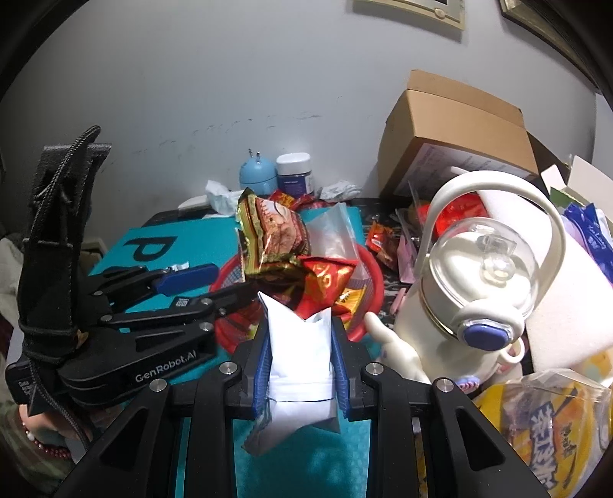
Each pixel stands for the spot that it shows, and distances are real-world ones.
[INFO] Euclidean the spot at pixel column 151, row 153–the spot at pixel column 383, row 101: 581 mm
[INFO] the spot at pixel column 265, row 128 z distance from camera: 444 mm
[INFO] camera-nearest of the spot at pixel column 151, row 153 and the spot at pixel column 331, row 74: the spot at pixel column 331, row 74
[INFO] front-most of the spot at pixel column 402, row 362, the spot at pixel column 383, row 101: the spot at pixel column 402, row 362
[INFO] the spot at pixel column 265, row 128 / the spot at pixel column 210, row 170 distance: 175 mm
[INFO] depth reading for the spot at pixel column 303, row 229: 218 mm
